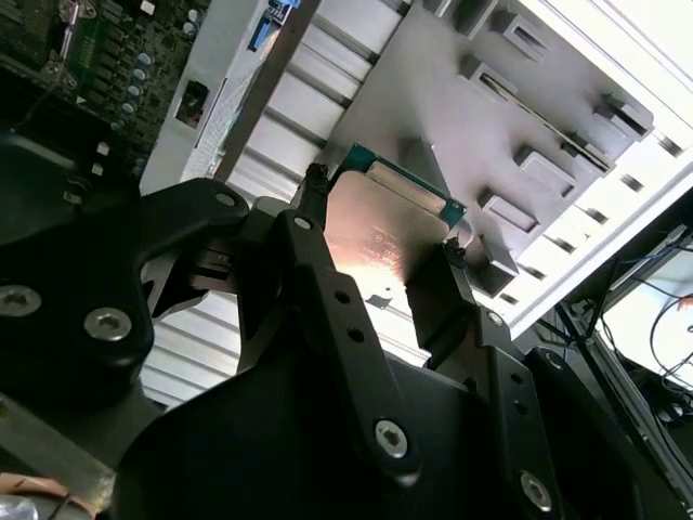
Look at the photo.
how much farther the grey tray at (x=509, y=118) is than the point at (x=85, y=293) ... 11 in.
more distant: the point at (x=335, y=229) or the point at (x=600, y=319) ... The point at (x=600, y=319).
more distant: the cpu at (x=380, y=245) or the point at (x=446, y=176) ... The point at (x=446, y=176).
the point at (x=108, y=217) z-depth ... 3 in.
lens-to-point at (x=457, y=317) distance ... 5 in.
lens-to-point at (x=637, y=303) distance ... 54 in.
